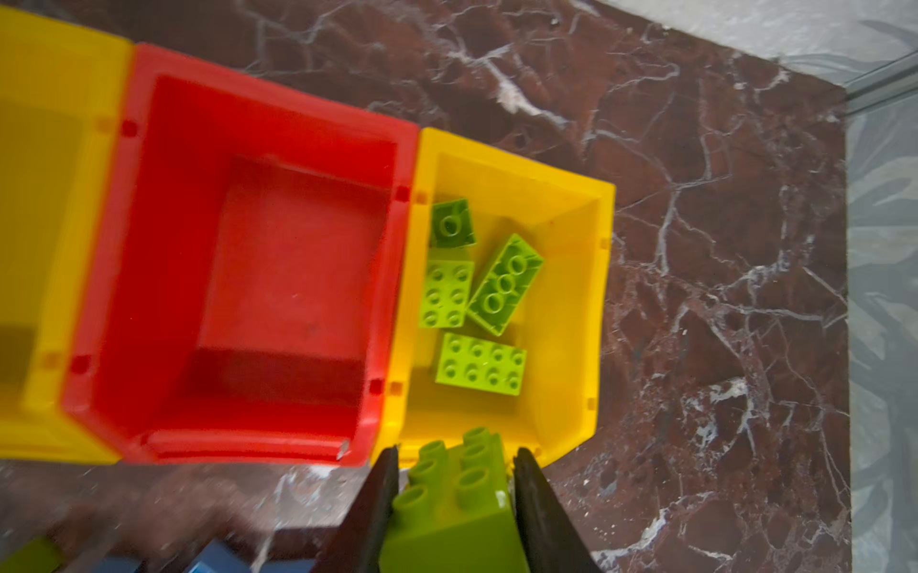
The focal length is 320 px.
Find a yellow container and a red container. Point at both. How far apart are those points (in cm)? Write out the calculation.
Yellow container: at (546, 204), depth ≈ 21.3 cm
Red container: at (234, 331), depth ≈ 20.2 cm
Offset in the image plane ≈ 21.4 cm
Depth offset = 21.3 - 20.2 = 1.1 cm
Distance = sqrt(offset in the image plane^2 + depth offset^2) = sqrt(21.4^2 + 1.1^2) = 21.4 cm
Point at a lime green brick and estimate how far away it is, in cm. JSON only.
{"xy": [479, 365], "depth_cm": 22.5}
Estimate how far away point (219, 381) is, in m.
0.20
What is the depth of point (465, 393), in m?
0.24
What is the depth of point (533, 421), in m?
0.23
